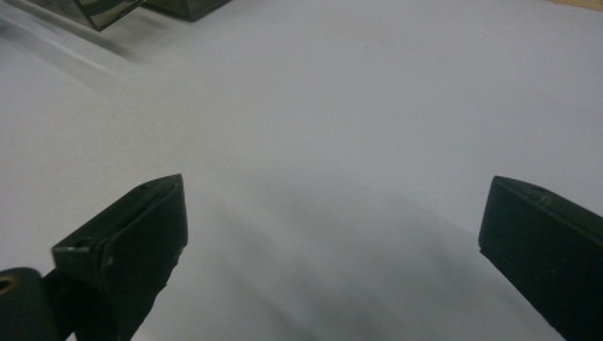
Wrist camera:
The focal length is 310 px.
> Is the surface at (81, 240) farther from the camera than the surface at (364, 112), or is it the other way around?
the surface at (364, 112)
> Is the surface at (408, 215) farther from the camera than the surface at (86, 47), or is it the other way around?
the surface at (86, 47)
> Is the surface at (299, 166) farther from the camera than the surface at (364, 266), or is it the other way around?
the surface at (299, 166)
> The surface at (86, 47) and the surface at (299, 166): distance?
~23.2 centimetres
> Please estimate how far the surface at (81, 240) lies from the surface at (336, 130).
~15.4 centimetres
